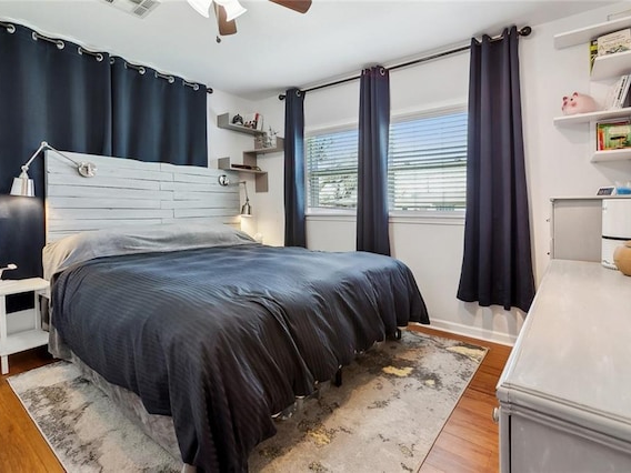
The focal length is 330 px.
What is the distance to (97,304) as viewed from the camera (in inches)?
67.4

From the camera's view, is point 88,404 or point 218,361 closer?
point 218,361

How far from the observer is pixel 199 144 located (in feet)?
12.3

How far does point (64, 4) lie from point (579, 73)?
370 cm

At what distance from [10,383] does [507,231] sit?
3.64 meters

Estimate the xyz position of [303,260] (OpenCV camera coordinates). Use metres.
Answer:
(-0.08, 0.17, 2.37)

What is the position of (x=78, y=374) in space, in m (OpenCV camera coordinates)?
(-1.59, 0.93, 2.21)

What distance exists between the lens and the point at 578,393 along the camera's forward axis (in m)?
0.58

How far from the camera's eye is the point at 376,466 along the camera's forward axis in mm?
1414

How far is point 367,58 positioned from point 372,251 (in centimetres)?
186

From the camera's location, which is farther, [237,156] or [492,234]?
[237,156]

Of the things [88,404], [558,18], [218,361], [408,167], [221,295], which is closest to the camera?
[218,361]

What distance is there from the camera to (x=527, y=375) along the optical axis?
0.63m

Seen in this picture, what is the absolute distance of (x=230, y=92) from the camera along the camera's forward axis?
407 centimetres

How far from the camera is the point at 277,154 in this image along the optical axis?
13.8 feet

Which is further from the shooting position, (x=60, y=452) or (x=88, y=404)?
(x=88, y=404)

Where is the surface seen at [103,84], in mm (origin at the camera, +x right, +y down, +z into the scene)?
(-1881, -1347, 2942)

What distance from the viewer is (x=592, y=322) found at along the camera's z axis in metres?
0.90

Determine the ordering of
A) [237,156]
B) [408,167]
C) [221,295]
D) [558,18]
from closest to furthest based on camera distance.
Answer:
[221,295]
[558,18]
[408,167]
[237,156]

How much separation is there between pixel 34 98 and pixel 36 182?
0.66m

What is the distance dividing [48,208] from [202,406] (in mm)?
2456

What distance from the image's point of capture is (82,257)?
2.33m

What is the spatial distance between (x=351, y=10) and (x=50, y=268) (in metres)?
2.90
